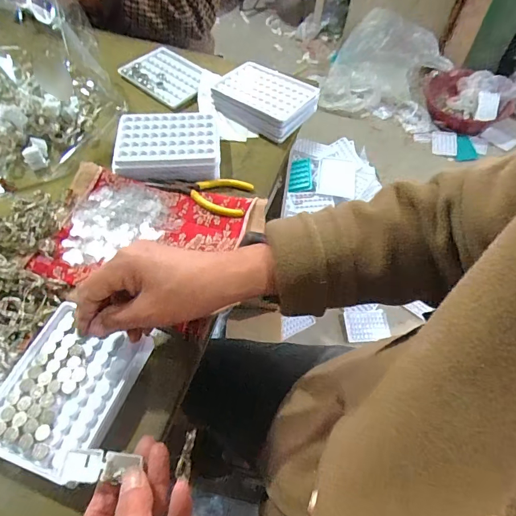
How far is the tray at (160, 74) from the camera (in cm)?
60.3
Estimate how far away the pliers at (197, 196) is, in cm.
47.4
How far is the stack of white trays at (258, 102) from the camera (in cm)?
55.9
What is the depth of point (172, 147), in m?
0.481
